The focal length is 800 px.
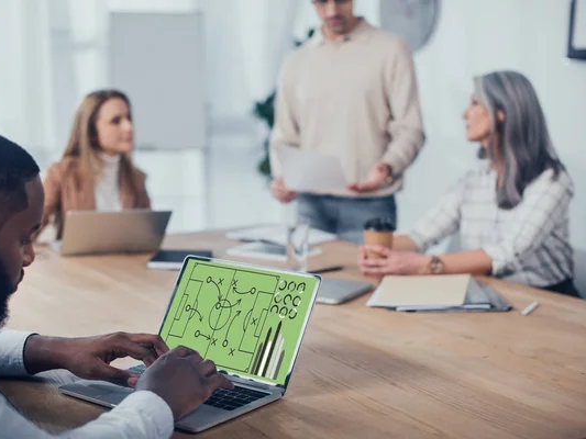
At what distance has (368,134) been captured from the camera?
10.9ft

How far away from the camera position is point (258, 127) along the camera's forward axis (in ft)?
16.8

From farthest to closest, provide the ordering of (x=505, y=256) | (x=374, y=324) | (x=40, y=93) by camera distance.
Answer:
(x=40, y=93) > (x=505, y=256) > (x=374, y=324)

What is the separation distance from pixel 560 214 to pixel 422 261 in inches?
21.0

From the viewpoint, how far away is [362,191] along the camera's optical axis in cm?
311

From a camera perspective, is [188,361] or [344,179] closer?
[188,361]

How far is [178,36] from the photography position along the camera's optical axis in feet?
14.4

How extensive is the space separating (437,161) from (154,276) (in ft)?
8.23

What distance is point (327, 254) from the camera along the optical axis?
8.23 feet

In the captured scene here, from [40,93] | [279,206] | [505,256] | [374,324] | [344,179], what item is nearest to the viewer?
[374,324]

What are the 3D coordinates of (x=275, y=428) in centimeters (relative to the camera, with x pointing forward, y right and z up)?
(116, -3, -30)

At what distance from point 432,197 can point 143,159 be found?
1.73m

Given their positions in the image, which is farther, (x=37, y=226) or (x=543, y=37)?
(x=543, y=37)

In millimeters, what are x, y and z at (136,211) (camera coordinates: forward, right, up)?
(2383, -465, 25)

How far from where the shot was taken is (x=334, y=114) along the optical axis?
337 cm

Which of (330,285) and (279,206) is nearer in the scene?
(330,285)

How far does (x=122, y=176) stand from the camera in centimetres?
308

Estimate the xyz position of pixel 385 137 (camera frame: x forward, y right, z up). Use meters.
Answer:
(3.39, 0.39, 0.35)

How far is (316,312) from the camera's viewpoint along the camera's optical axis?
1.83 meters

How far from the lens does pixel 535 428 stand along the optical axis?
117cm

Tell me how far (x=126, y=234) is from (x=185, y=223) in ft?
8.17

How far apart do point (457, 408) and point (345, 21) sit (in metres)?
2.34

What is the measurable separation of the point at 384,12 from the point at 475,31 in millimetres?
672
